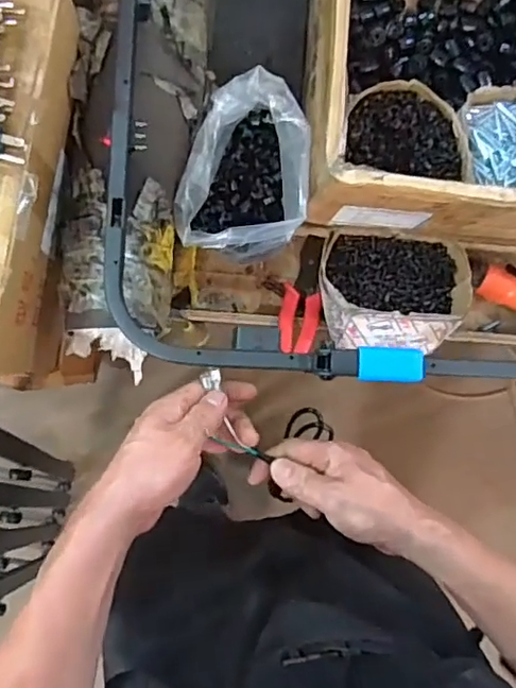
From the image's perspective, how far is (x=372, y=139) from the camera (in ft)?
2.367

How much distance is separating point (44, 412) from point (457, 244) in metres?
0.937

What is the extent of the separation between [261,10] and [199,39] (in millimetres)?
239

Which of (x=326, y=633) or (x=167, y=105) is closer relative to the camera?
(x=326, y=633)

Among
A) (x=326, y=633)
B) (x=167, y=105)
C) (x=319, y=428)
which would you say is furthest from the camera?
(x=319, y=428)

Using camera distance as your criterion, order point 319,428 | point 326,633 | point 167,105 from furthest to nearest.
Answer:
point 319,428
point 167,105
point 326,633

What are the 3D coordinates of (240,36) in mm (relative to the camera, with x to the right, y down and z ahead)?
(-24, -405, 787)

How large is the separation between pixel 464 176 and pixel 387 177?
156mm

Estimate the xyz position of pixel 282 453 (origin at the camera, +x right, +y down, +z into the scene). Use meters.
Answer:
(0.022, 0.099, 0.582)

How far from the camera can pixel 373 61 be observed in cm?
76.1

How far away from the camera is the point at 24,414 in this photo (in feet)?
4.239

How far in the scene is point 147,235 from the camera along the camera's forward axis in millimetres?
575

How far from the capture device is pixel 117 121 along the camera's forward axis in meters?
0.528

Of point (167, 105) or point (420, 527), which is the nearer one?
point (420, 527)

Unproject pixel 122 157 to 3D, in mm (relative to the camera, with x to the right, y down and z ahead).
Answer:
(-119, -164, 525)

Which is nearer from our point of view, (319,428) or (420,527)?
(420,527)

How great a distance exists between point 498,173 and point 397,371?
1.146ft

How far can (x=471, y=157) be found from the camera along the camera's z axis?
2.384ft

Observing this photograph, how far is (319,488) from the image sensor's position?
1.814 feet

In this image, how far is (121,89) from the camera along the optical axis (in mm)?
526

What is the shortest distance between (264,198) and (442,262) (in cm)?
24.0

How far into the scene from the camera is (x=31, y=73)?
485 millimetres

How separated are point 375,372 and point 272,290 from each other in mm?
321
